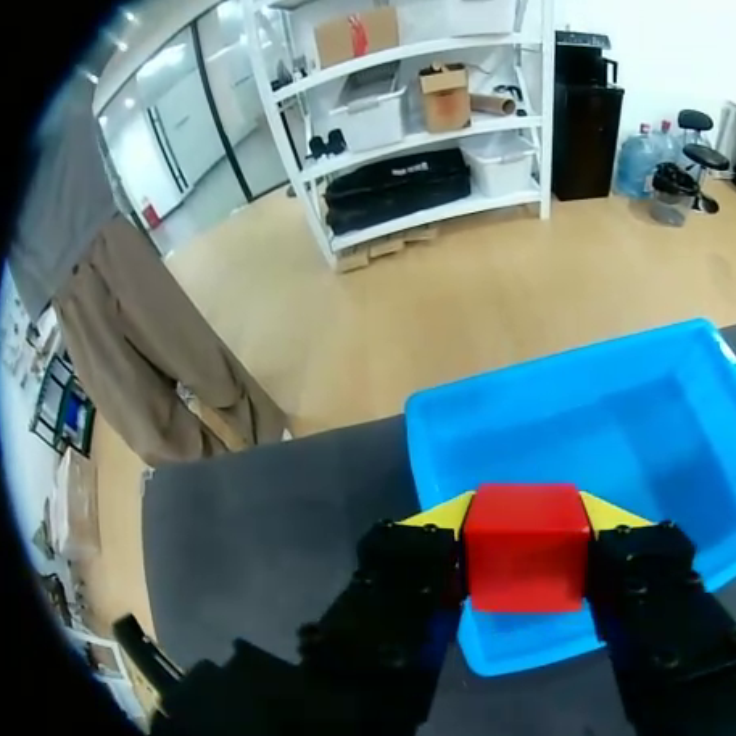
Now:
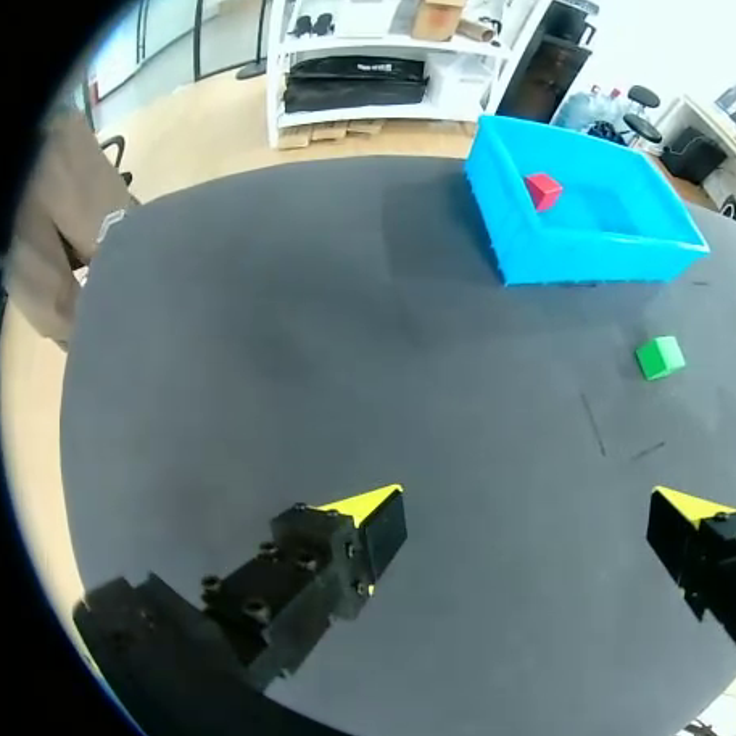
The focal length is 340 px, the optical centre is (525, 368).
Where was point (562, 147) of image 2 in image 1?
[567, 379]
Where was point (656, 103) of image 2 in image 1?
[709, 124]
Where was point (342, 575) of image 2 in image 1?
on the gripper
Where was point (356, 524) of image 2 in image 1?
on the gripper
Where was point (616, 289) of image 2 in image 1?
hidden
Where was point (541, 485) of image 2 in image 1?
out of view
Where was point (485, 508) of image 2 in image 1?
out of view
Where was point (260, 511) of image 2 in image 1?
out of view
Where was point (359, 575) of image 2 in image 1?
on the gripper
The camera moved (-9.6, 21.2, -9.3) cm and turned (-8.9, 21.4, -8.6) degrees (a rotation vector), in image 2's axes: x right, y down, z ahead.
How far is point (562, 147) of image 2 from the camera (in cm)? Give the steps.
Same point in image 1: (567, 379)
Lens distortion: too large to triangulate
Depth by eye ≈ 31.4 cm
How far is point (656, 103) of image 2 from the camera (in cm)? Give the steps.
Same point in image 1: (709, 124)
Lens distortion: too large to triangulate
Depth by eye ≈ 162.9 cm
